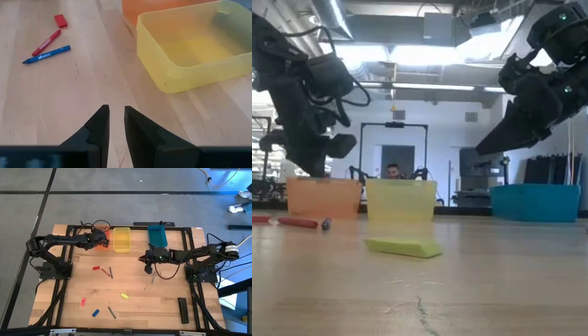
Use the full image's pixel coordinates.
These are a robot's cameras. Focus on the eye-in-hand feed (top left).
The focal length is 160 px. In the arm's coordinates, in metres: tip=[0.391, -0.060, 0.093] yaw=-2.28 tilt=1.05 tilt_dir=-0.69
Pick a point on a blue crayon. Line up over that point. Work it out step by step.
Blue crayon: at (47, 54)
Spot straight below the gripper: (115, 156)
Offset right in the picture ≈ -0.117 m
Offset up in the picture ≈ 0.171 m
Picture right, in the arm's axes = (cos(yaw), sin(yaw)) = (cos(-2.28), sin(-2.28)) = (-0.651, -0.759)
Picture up, in the arm's axes = (-sin(yaw), cos(yaw)) = (0.759, -0.651)
Move = offset right × picture right + offset up × picture up = -0.117 × (-0.651, -0.759) + 0.171 × (0.759, -0.651) = (0.206, -0.023) m
Goal = tip + move = (0.391, -0.060) + (0.206, -0.023) = (0.597, -0.083) m
Distance to move = √(0.206² + (-0.023)²) = 0.207 m
Lined up already (within 0.02 m)? 0.207 ≥ 0.02, so no
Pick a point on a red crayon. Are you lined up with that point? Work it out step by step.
Red crayon: at (47, 43)
Spot straight below the gripper: (115, 156)
Offset right in the picture ≈ -0.125 m
Offset up in the picture ≈ 0.205 m
Picture right, in the arm's axes = (cos(yaw), sin(yaw)) = (cos(-2.28), sin(-2.28)) = (-0.651, -0.759)
Picture up, in the arm's axes = (-sin(yaw), cos(yaw)) = (0.759, -0.651)
Move = offset right × picture right + offset up × picture up = -0.125 × (-0.651, -0.759) + 0.205 × (0.759, -0.651) = (0.237, -0.039) m
Goal = tip + move = (0.391, -0.060) + (0.237, -0.039) = (0.628, -0.099) m
Distance to move = √(0.237² + (-0.039)²) = 0.240 m
Lined up (within 0.02 m)? 0.240 ≥ 0.02, so no
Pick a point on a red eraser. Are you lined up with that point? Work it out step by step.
Red eraser: at (61, 20)
Spot straight below the gripper: (115, 156)
Offset right in the picture ≈ -0.110 m
Offset up in the picture ≈ 0.284 m
Picture right, in the arm's axes = (cos(yaw), sin(yaw)) = (cos(-2.28), sin(-2.28)) = (-0.651, -0.759)
Picture up, in the arm's axes = (-sin(yaw), cos(yaw)) = (0.759, -0.651)
Move = offset right × picture right + offset up × picture up = -0.110 × (-0.651, -0.759) + 0.284 × (0.759, -0.651) = (0.287, -0.101) m
Goal = tip + move = (0.391, -0.060) + (0.287, -0.101) = (0.678, -0.161) m
Distance to move = √(0.287² + (-0.101)²) = 0.304 m
Lined up (within 0.02 m)? 0.304 ≥ 0.02, so no
